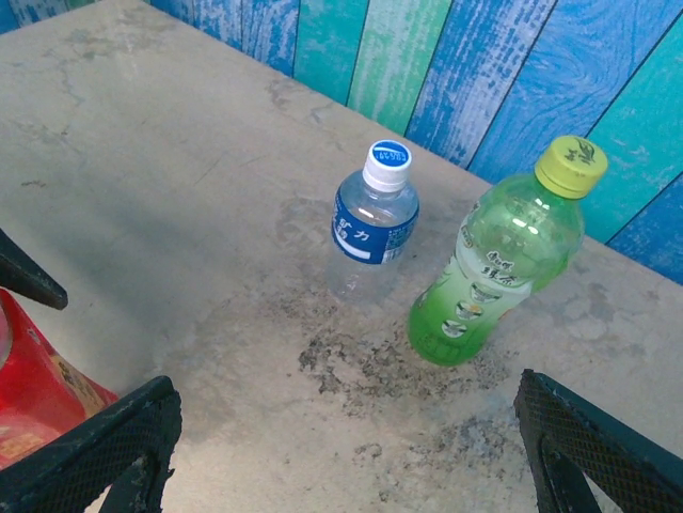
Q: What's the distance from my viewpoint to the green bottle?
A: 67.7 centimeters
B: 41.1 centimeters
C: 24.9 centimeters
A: C
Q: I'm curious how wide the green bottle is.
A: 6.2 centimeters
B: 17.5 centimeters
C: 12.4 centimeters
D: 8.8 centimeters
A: A
